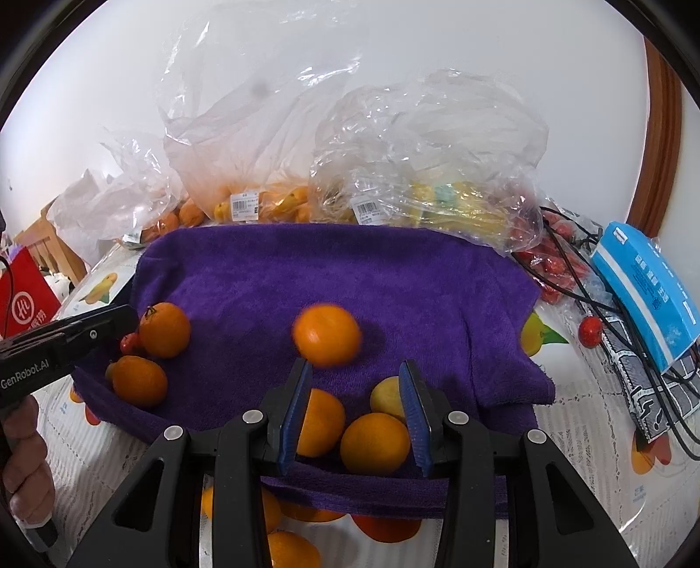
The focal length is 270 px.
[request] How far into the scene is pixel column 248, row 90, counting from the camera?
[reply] 0.152 m
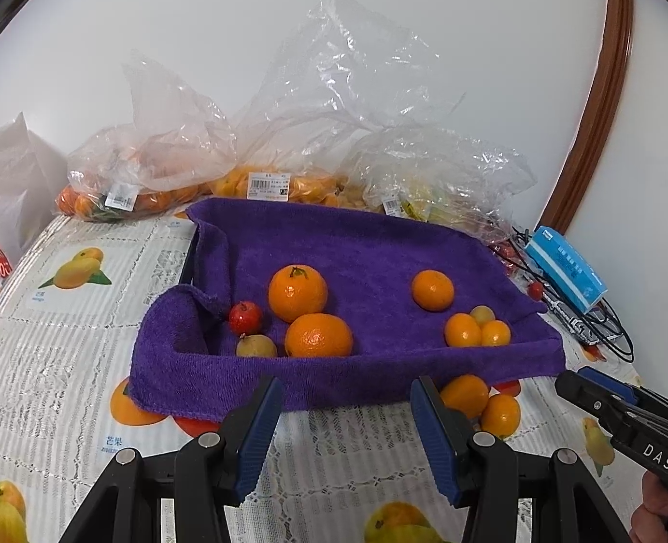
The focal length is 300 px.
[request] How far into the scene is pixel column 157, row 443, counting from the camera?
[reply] 0.123 m
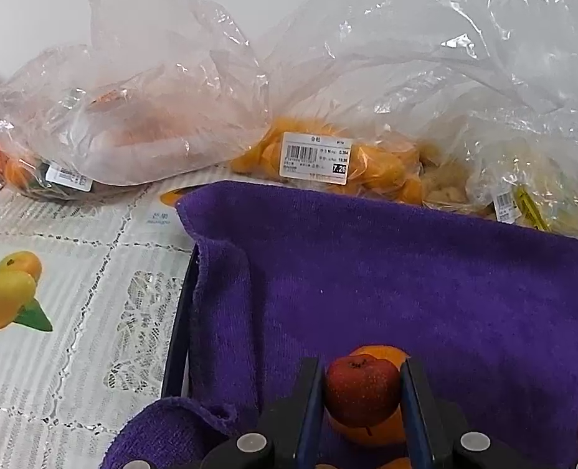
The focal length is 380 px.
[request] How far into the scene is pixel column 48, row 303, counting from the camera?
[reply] 0.186 m
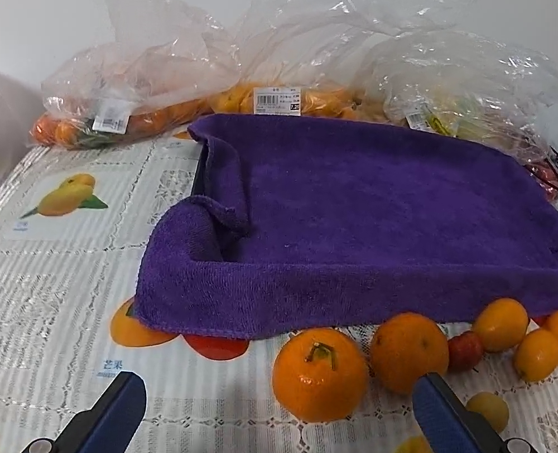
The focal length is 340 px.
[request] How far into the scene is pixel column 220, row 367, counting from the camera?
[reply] 0.161 m
